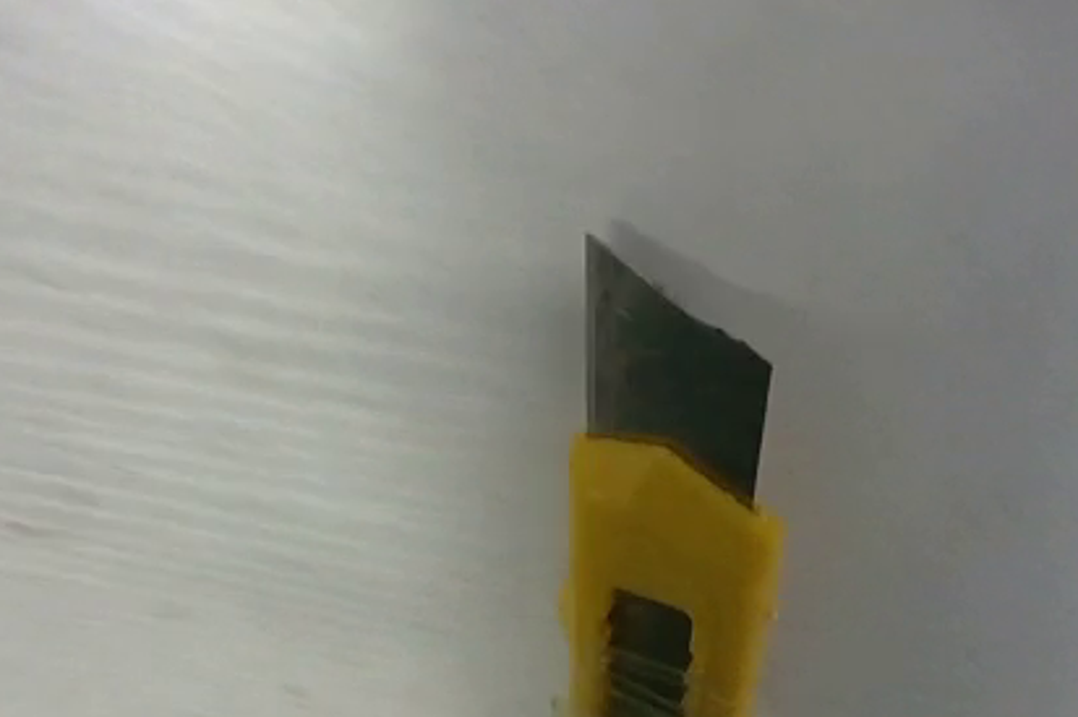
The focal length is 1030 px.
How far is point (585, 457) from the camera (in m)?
0.090
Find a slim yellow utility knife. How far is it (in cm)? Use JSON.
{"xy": [666, 606], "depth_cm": 9.5}
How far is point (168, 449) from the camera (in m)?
0.101
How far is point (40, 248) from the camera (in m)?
0.084
